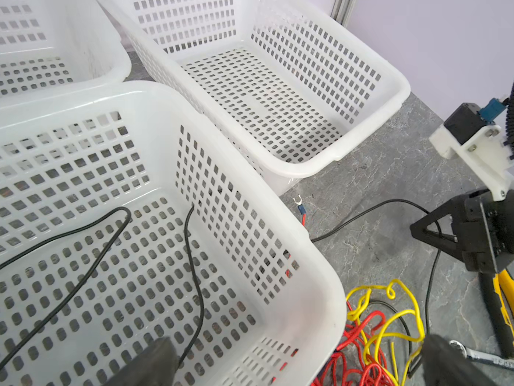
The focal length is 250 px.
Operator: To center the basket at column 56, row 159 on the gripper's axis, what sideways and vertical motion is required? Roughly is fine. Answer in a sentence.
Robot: In the end effector's frame, pointing the fingers straight at the basket at column 56, row 159 calls for a shift of 19 cm to the left and 3 cm up.
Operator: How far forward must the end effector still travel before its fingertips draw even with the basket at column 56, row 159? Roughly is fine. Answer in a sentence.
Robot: The fingertips would draw even with the basket at column 56, row 159 after a forward move of 14 cm.
